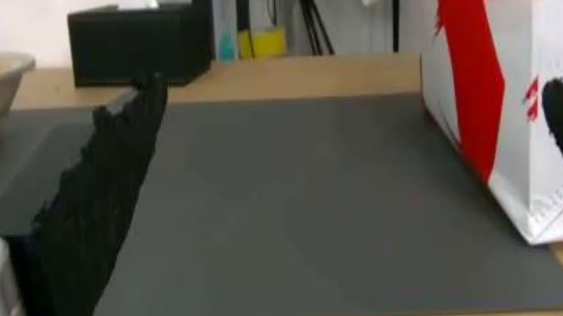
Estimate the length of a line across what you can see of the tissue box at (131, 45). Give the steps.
Physical size ≈ 22.2 cm
Opposite edges: (71, 47), (210, 43)
Size in pixels = √((210 - 71)² + (47 - 43)²) = 139 px
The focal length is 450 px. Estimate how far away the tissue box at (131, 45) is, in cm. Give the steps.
Distance from the camera = focal length × physical size / size in pixels = 450 × 22.2 / 139 = 71.9 cm
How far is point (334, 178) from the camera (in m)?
0.41
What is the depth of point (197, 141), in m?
0.51
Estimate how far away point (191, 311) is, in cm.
27.0
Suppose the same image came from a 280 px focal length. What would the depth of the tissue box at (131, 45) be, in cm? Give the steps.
Distance from the camera = focal length × physical size / size in pixels = 280 × 22.2 / 139 = 44.7 cm
